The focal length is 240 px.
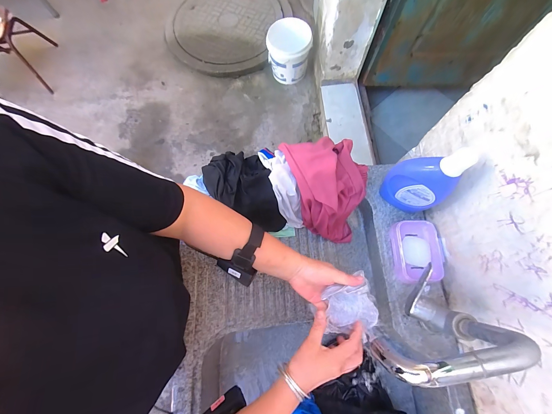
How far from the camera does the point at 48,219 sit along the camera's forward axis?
0.19 meters

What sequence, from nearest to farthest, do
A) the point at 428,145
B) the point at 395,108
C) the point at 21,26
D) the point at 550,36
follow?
the point at 550,36 → the point at 428,145 → the point at 395,108 → the point at 21,26

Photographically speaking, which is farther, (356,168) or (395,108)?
(395,108)

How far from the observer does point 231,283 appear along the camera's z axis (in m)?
0.53

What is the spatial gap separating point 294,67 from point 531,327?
1540 mm

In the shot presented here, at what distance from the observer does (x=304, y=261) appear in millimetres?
408

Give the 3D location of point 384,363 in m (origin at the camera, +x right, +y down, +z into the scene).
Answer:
(0.123, 0.178, 0.276)

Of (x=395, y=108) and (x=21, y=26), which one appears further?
(x=21, y=26)

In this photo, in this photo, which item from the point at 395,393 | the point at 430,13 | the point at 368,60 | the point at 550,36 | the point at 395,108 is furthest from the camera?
the point at 395,108

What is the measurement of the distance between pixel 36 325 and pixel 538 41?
0.60 metres

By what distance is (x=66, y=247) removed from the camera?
20.2cm

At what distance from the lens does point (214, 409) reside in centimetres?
38.4

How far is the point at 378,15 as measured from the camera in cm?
109.6

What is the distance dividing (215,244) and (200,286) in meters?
0.19

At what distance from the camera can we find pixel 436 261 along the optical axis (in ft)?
1.61

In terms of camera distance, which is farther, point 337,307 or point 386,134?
point 386,134

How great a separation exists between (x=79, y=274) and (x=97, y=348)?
0.07 meters

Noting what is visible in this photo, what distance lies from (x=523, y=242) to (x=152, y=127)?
1.89 meters

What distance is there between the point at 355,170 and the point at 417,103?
1.26 m

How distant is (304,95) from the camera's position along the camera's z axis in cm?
161.1

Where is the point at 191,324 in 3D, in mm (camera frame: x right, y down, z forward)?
(-170, 237, 491)

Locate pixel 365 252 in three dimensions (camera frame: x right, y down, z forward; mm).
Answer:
(217, 111, 594)

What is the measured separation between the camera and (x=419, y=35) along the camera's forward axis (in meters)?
1.14
